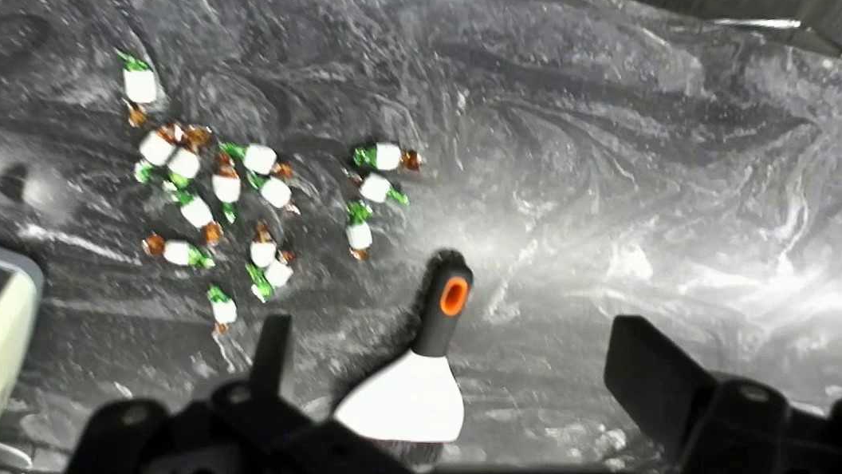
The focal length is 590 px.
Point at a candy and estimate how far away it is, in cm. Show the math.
Position in the image: (382, 156)
Opposite edges: (353, 156), (419, 156)
Span in the image = 419 - 353 = 66 px
True span ~ 5.6 cm
Depth = focal length * true span / span in the image = 590 * 5.6 / 66 = 50.1 cm
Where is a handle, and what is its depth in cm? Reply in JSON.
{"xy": [452, 278], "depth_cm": 54.0}
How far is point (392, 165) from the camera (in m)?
0.485
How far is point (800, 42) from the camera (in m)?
0.474
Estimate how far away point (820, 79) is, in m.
0.494
